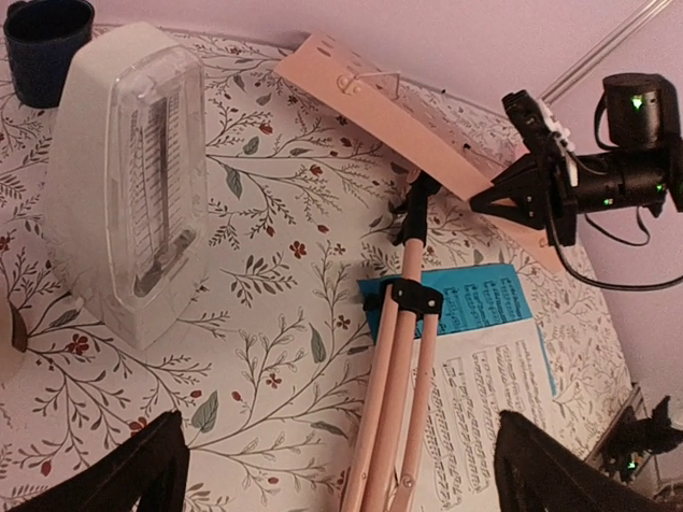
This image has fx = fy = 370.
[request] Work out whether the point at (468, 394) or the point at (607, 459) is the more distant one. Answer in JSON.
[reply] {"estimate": "point at (607, 459)"}
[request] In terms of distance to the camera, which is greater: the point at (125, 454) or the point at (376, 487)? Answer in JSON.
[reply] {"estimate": "point at (376, 487)"}
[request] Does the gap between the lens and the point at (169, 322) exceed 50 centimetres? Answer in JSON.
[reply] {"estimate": false}
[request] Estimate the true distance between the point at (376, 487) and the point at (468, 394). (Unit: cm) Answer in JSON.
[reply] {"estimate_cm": 17.6}
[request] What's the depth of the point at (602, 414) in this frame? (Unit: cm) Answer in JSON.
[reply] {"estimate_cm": 50.0}
